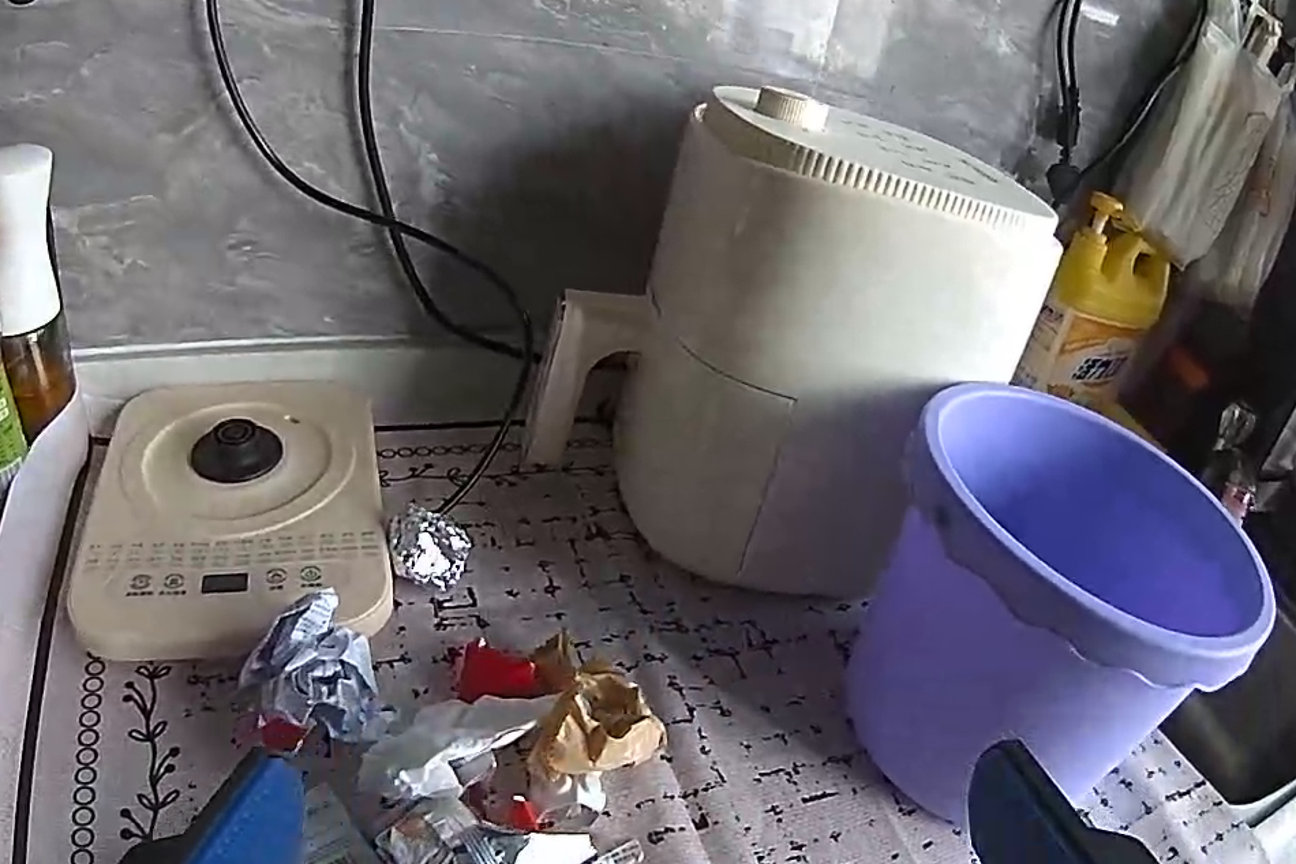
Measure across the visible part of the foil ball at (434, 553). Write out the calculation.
Actual size ≈ 4.5 cm
Endpoints: (388, 532), (466, 568)
Apparent size = √((466 - 388)² + (568 - 532)²) = 86 px
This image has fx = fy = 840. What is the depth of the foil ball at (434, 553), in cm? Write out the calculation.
Depth = focal length × actual size / apparent size = 840 × 4.5 / 86 = 44.0 cm
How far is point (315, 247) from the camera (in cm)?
49.4
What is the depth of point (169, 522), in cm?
40.7
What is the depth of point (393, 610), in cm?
43.1
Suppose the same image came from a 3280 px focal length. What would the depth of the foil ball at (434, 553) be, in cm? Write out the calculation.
Depth = focal length × actual size / apparent size = 3280 × 4.5 / 86 = 171.6 cm
